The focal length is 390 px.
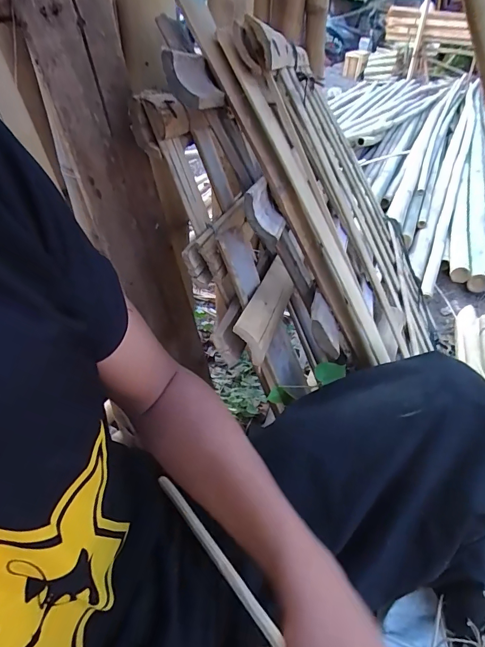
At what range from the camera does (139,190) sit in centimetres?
48.7

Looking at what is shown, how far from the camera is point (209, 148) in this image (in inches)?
19.28

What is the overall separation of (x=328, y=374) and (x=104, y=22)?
414 mm

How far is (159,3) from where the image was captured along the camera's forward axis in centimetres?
40.3

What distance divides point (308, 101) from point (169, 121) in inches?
15.05

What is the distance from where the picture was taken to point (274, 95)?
1.348ft

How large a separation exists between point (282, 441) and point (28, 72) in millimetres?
428

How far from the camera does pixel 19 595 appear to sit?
19.7 cm

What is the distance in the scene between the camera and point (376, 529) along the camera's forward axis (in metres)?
0.330

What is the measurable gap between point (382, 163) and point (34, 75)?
2185 millimetres

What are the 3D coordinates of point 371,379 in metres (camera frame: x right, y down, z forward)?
(0.130, 0.057, 0.380)

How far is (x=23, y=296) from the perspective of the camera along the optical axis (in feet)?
0.635

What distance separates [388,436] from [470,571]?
20.1 centimetres

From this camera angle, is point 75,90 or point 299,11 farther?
point 299,11

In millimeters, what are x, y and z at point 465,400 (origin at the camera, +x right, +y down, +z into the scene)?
(197, 69, 328)

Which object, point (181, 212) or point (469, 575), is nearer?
point (469, 575)

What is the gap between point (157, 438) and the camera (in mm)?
322

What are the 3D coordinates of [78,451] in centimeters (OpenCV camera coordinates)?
(-9.6, 7.6, 22.8)

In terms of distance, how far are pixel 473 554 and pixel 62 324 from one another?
433 millimetres

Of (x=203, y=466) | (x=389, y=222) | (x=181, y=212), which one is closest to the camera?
(x=203, y=466)

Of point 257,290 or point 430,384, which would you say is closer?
point 430,384

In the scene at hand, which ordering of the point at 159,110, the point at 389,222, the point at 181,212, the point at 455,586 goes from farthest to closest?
the point at 389,222 → the point at 181,212 → the point at 455,586 → the point at 159,110

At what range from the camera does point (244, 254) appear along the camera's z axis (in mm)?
447
